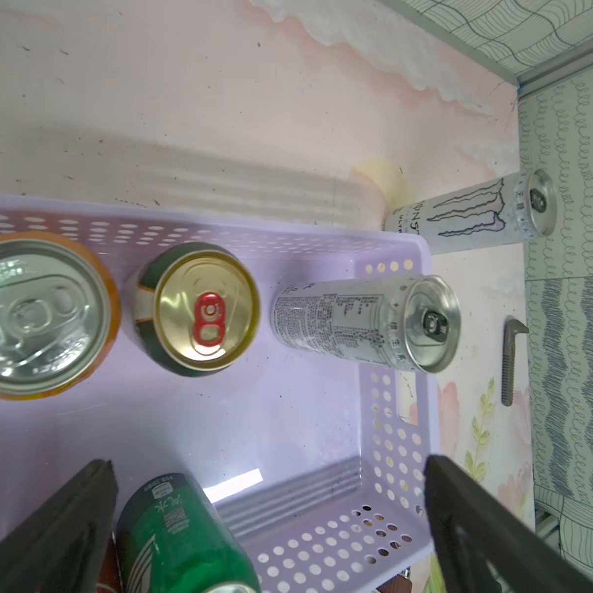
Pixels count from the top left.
Which direction would be a mistaken instruction for sliding from the dark green can @ (181, 552) over to the slim can @ (385, 322) in this image, right or left?
a. right
b. left
Answer: b.
For a loop over y counting down from height-1 in top-left-origin pixel coordinates, which is reached first, the dark green can @ (181, 552) or the slim can @ (385, 322)?
a. the dark green can
b. the slim can
Answer: a.
When the dark green can @ (181, 552) and the slim can @ (385, 322) are slid together sideways, which edge of the slim can @ (385, 322) makes contact, right or left?
a. left
b. right
Answer: a.
